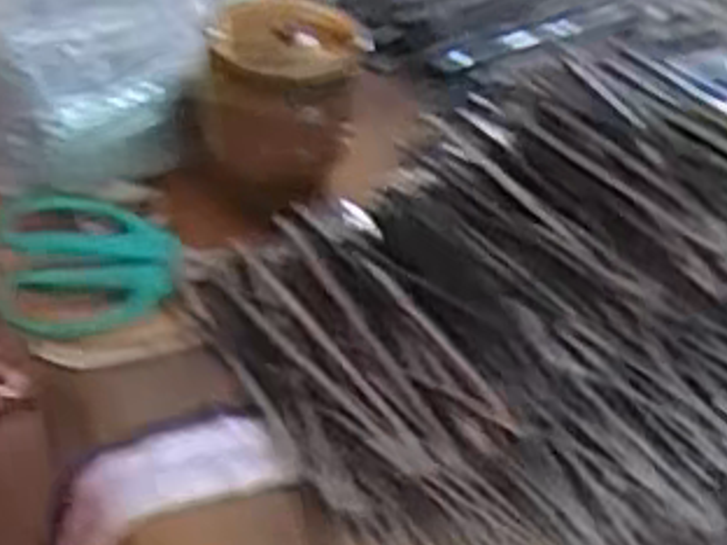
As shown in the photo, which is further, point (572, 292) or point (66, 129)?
point (66, 129)

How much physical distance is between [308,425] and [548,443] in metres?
0.109

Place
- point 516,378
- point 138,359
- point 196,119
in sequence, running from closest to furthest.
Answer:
point 516,378 < point 138,359 < point 196,119

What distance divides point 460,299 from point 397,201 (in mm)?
87

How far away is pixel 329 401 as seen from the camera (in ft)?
2.106

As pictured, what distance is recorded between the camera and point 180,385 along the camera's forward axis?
0.672 metres

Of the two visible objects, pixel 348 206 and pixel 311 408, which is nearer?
pixel 311 408

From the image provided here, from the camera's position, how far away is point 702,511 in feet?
1.946

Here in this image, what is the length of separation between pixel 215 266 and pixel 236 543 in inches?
7.01

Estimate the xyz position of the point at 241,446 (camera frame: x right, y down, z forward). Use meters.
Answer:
(-0.056, 0.079, 0.632)

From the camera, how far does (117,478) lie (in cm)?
62.5

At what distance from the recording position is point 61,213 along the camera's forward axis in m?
0.728

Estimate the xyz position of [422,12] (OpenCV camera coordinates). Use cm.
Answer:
(3.9, -17.3, 93.4)

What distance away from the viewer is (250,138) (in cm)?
73.9

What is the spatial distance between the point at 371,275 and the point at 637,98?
153 mm

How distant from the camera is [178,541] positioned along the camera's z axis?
1.978 ft

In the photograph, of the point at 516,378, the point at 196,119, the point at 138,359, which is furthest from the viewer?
the point at 196,119

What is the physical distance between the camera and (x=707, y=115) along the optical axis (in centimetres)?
65.1

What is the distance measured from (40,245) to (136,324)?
0.225 ft

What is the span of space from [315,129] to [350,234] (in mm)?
59

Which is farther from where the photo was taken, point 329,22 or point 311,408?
point 329,22

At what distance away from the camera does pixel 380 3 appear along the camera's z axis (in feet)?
3.148

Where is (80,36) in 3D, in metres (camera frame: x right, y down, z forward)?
(-0.153, -0.127, 0.749)
